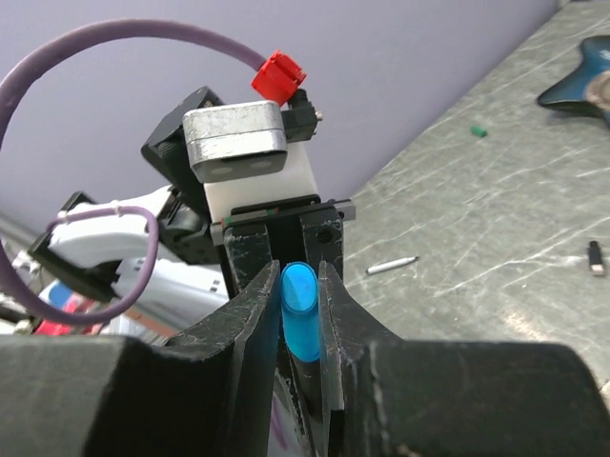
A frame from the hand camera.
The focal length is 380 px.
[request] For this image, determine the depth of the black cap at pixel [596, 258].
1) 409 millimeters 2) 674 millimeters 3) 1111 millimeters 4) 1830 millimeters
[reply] 1
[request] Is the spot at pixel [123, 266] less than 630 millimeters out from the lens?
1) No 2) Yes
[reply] 2
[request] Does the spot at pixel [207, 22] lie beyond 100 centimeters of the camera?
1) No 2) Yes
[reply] 1
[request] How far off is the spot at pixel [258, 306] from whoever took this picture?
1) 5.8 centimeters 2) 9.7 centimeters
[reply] 2
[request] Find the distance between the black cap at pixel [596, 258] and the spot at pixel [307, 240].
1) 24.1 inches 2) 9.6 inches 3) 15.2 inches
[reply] 3
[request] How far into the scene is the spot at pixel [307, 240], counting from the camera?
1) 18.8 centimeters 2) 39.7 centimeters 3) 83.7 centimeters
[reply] 1
